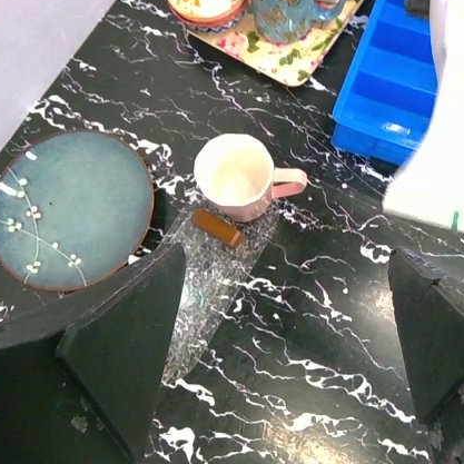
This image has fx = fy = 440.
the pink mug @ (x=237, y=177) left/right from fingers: Left: 5.5 cm
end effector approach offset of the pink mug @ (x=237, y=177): 23.4 cm
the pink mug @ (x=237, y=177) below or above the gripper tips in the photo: Above
